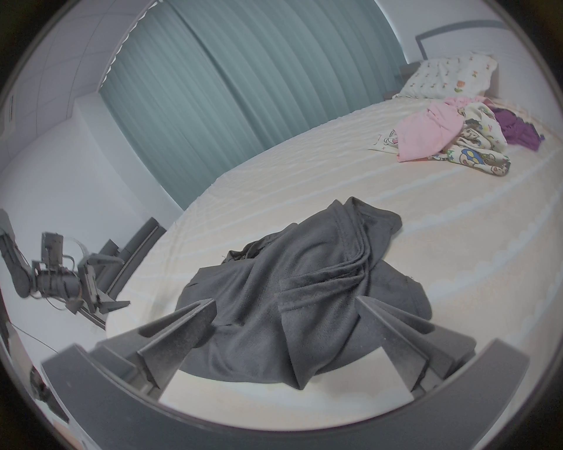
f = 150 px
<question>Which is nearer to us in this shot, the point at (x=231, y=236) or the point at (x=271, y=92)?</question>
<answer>The point at (x=231, y=236) sits closer.</answer>
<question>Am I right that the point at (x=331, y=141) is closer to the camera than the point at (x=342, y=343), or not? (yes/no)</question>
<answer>no</answer>
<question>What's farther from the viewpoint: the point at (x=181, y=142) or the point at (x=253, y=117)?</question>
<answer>The point at (x=181, y=142).</answer>
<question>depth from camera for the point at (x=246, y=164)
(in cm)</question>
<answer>Estimated at 110.3 cm.</answer>
